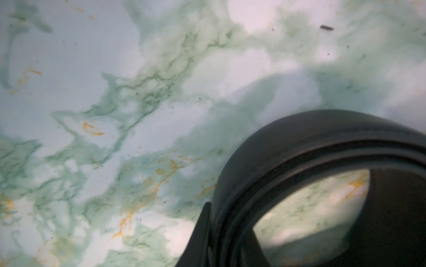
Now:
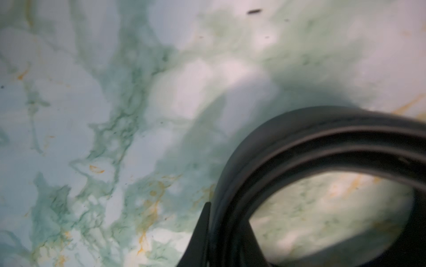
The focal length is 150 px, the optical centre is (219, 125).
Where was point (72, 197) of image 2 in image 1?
[40, 157]
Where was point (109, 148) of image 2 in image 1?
[121, 110]
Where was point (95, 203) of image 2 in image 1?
[74, 170]
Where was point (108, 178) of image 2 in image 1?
[105, 143]
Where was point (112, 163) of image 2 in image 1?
[119, 127]
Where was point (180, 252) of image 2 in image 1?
[168, 240]
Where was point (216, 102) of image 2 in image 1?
[264, 95]
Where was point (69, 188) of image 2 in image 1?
[39, 145]
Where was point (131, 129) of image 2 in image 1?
[160, 96]
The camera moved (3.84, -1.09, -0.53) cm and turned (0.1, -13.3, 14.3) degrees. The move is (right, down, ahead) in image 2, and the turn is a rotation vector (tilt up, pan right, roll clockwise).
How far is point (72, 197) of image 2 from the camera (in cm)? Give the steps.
Same point in image 1: (40, 157)
Lens distortion: small, but non-square pixels can throw off triangulation
Depth by eye: about 11.7 cm
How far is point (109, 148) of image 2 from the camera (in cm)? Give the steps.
Same point in image 1: (121, 110)
Lens distortion: small
Corrected for the turn = (121, 110) rotated by (-0.1, 13.3, -14.3) degrees = (164, 130)
Disparity in x = 164 - 109 = 55 px
Pixels from centre = 164 - 219 = -55 px
Depth = (focal length * move right - pixels from centre * move ahead) / disparity = (150 * 3.84 - (-55) * (-0.53)) / 55 = (576 - 29.15) / 55 = 546.85 / 55 = 9.9 cm
